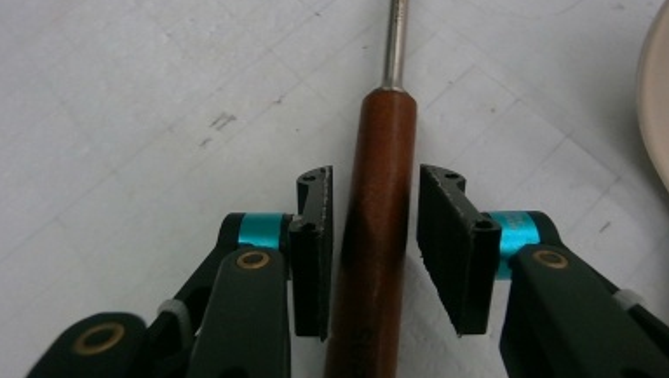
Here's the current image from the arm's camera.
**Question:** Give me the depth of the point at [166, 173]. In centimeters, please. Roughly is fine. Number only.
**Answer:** 13

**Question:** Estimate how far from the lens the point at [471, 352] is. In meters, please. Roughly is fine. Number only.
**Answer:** 0.10

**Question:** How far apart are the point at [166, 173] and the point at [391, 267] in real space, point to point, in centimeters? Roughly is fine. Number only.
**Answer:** 9

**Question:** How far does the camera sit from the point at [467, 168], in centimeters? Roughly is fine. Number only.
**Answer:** 12

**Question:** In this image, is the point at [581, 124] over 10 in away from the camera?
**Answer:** No

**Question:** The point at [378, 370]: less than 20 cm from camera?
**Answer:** Yes

